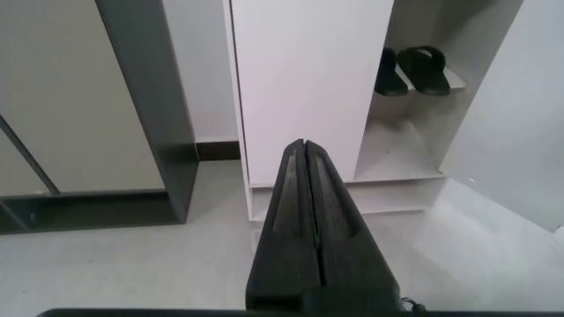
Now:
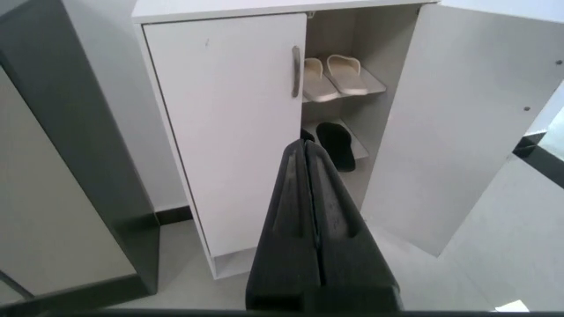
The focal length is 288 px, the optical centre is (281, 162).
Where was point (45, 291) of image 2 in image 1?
[71, 190]
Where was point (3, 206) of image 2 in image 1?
[30, 57]
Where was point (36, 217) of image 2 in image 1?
[63, 80]
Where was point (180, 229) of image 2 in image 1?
[220, 167]
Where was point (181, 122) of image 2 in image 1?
out of view
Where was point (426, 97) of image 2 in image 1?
out of view
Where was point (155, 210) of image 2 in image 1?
[196, 140]
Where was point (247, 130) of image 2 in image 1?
out of view
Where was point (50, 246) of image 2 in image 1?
[77, 127]
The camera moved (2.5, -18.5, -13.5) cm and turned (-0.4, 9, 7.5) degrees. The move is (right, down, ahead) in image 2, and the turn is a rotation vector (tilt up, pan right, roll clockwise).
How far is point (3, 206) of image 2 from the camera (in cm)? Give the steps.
Match in image 1: (30, 57)
Lens distortion: small
With the camera's turn undone = (30, 57) rotated by (0.4, -9, -7.5) degrees = (-79, 79)
Shift in y = 79 - 206 = -127 px
Pixels from centre = 79 - 162 = -83 px
Depth = (focal length * move down - pixels from centre * move ahead) / shift = (288 * (-18.5) - (-83) * (-13.5)) / (-127) = (-5328 - 1120.5) / (-127) = -6448.5 / (-127) = 50.8 cm
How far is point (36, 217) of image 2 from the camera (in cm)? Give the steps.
Match in image 1: (63, 80)
Lens distortion: small
With the camera's turn undone = (63, 80) rotated by (0.4, -9, -7.5) degrees = (-30, 102)
Shift in y = 102 - 217 = -115 px
Pixels from centre = 102 - 162 = -60 px
Depth = (focal length * move down - pixels from centre * move ahead) / shift = (288 * (-18.5) - (-60) * (-13.5)) / (-115) = (-5328 - 810) / (-115) = -6138 / (-115) = 53.4 cm
